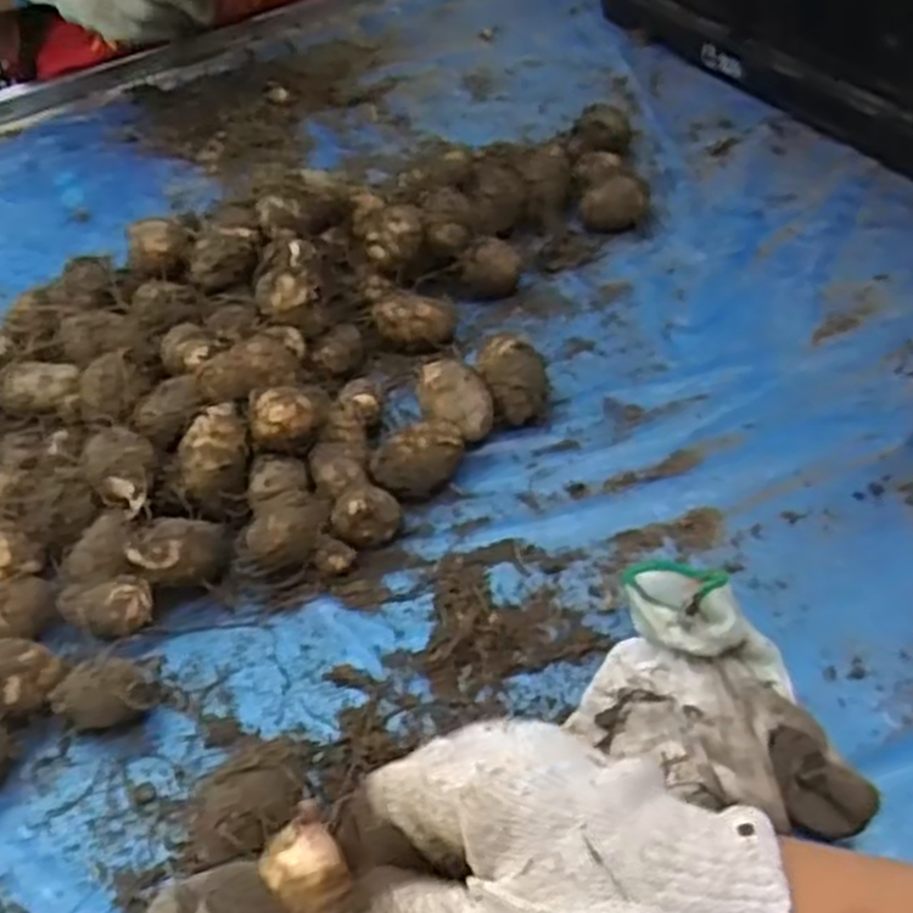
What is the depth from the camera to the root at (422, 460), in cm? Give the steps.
Opposite edges: (370, 459), (461, 459)
Actual span parallel to the image plane ~ 5.1 cm
Apparent span = 461 - 370 = 91 px
Focal length ~ 960 px
Distance from the camera = focal length * actual span / apparent span = 960 * 5.1 / 91 = 53.8 cm
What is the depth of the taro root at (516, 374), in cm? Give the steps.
Opposite edges: (496, 335), (534, 421)
Actual span parallel to the image plane ~ 5.6 cm
Apparent span = sqrt((534 - 496)**2 + (421 - 335)**2) = 94 px
Distance from the camera = focal length * actual span / apparent span = 960 * 5.6 / 94 = 57.2 cm
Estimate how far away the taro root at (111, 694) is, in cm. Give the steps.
Opposite edges: (52, 709), (153, 678)
Actual span parallel to the image plane ~ 5.0 cm
Apparent span = sqrt((153 - 52)**2 + (709 - 678)**2) = 106 px
Distance from the camera = focal length * actual span / apparent span = 960 * 5.0 / 106 = 45.3 cm
